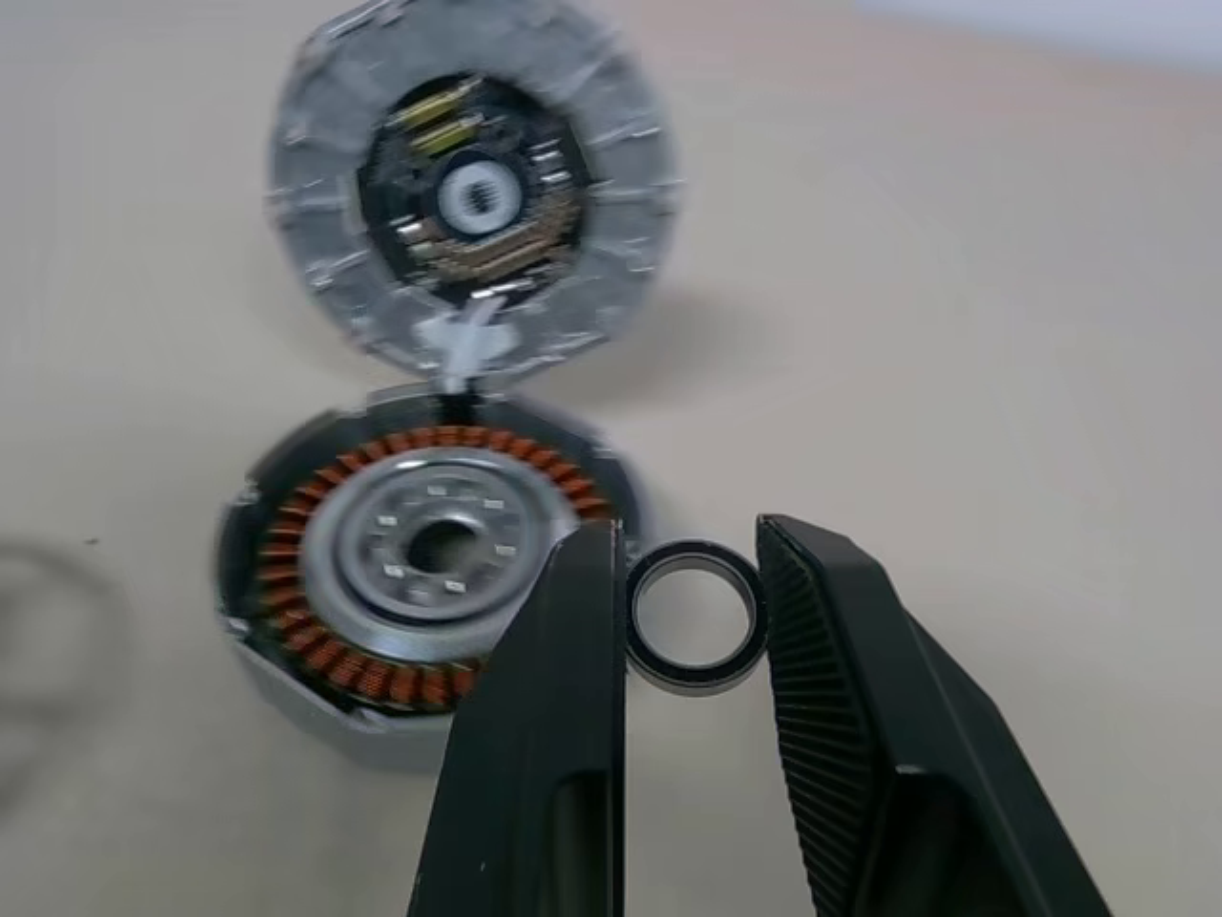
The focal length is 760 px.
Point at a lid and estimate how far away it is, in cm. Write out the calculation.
Pixel: (472, 180)
Edge pixels: (272, 195), (676, 195)
Size in pixels = 676 - 272 = 404 px
Real size ≈ 9.2 cm
Depth = focal length * real size / size in pixels = 760 * 9.2 / 404 = 17.3 cm
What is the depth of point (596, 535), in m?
0.087
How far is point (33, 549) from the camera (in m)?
0.180
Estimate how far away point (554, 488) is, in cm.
17.9
